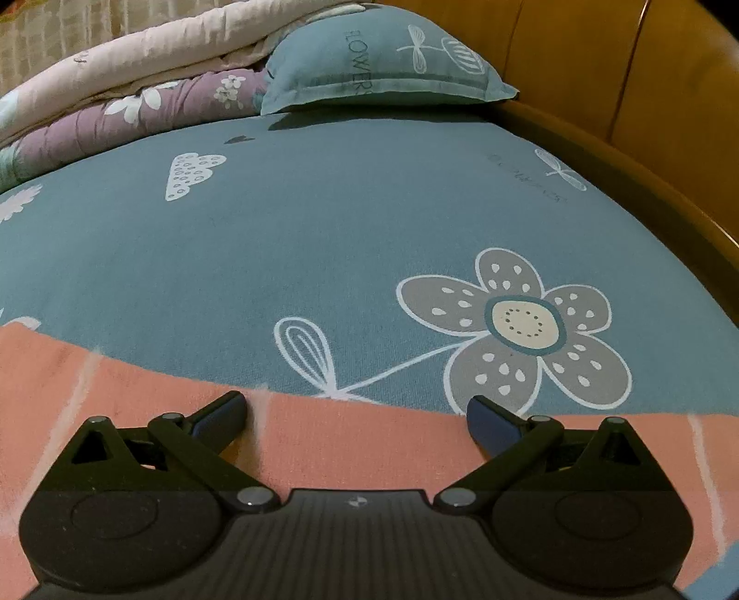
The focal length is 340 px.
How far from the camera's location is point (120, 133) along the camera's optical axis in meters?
0.430

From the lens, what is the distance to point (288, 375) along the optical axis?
161 mm

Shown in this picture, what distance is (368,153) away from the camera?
14.18 inches

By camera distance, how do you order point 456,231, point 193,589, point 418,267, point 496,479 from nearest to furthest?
point 193,589 → point 496,479 → point 418,267 → point 456,231

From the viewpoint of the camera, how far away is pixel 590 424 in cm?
13.2

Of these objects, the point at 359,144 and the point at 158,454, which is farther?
the point at 359,144

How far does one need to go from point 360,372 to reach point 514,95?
0.577 metres

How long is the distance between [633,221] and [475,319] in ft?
1.054

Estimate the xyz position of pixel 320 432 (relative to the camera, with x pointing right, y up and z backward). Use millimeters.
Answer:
(-14, -45, -131)

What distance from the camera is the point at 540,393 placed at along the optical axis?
0.158m

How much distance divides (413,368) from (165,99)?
59.8 centimetres

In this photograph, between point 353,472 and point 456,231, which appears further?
point 456,231

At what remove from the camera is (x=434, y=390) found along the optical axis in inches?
6.28

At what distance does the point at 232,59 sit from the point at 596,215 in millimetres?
625

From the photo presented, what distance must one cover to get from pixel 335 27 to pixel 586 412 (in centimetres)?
60.3

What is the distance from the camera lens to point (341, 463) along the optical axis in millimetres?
122

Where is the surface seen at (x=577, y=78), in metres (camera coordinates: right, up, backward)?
(0.332, 0.363, -0.343)

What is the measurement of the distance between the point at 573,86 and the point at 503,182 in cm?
26.3

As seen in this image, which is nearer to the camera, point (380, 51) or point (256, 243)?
point (256, 243)

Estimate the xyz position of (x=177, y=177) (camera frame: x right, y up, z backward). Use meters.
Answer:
(-0.196, 0.155, -0.316)

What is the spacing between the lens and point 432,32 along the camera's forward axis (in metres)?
0.434

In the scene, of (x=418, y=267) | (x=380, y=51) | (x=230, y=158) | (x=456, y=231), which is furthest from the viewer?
(x=380, y=51)

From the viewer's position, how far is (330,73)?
40.3cm
